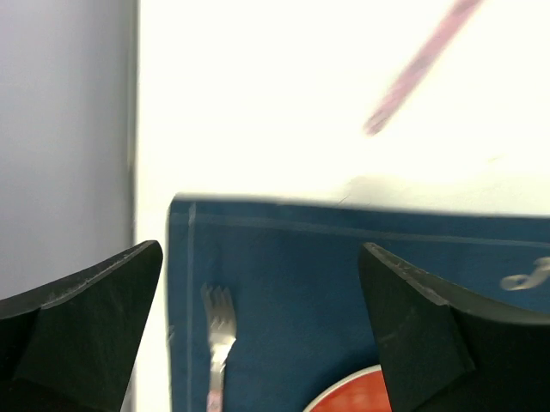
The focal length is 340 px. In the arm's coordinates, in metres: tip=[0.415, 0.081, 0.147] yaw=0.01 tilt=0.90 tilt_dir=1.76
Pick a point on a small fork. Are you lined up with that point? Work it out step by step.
Small fork: at (218, 330)
Spot straight below the gripper: (297, 232)
Offset right in the picture ~ -0.070 m
Offset up in the picture ~ -0.087 m
Picture right, in the arm's axes = (cos(yaw), sin(yaw)) = (cos(0.01), sin(0.01)) = (1.000, 0.010)
Picture up, in the arm's axes = (-sin(yaw), cos(yaw)) = (-0.010, 1.000)
Move = offset right * picture right + offset up * picture up = -0.070 * (1.000, 0.010) + (-0.087) * (-0.010, 1.000) = (-0.069, -0.088) m
Target = tip + move = (0.415, 0.081) + (-0.069, -0.088) = (0.346, -0.007) m
Distance to move = sqrt((-0.069)**2 + (-0.088)**2) = 0.112 m
Lined up (within 0.02 m)? 0.112 >= 0.02, so no
